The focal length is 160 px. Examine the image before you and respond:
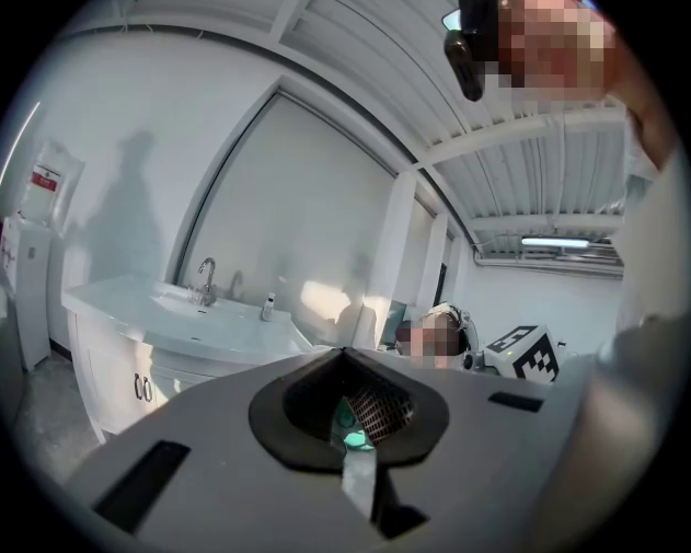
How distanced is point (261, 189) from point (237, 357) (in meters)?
1.020

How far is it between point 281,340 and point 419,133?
2.246 meters

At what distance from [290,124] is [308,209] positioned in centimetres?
74.9

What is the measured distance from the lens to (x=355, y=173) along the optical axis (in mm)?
1413

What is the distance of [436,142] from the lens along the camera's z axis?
1.407 meters

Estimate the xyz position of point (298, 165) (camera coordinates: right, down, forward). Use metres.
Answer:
(-0.358, -0.847, 1.096)

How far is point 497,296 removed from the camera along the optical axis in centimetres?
274.1

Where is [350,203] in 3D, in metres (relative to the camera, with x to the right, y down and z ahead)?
(0.050, -0.662, 1.413)

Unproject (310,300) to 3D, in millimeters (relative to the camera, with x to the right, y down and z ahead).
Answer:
(-273, 189, 1265)

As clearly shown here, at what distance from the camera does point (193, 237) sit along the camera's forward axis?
758mm

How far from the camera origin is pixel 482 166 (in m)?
1.409

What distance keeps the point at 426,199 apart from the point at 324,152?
1.521 m

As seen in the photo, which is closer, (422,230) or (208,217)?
(208,217)

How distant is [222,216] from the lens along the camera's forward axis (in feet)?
2.789

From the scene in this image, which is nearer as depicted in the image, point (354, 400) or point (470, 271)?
point (354, 400)

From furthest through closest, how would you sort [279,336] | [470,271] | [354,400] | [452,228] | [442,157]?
[470,271]
[452,228]
[442,157]
[279,336]
[354,400]

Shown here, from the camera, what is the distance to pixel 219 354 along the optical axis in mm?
412

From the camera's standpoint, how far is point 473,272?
3.128 meters

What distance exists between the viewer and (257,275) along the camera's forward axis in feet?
3.338

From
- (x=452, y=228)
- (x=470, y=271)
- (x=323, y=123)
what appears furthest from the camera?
(x=470, y=271)

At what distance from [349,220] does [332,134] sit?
0.842 meters

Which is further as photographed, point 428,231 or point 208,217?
point 428,231

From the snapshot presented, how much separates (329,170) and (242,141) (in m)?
0.708
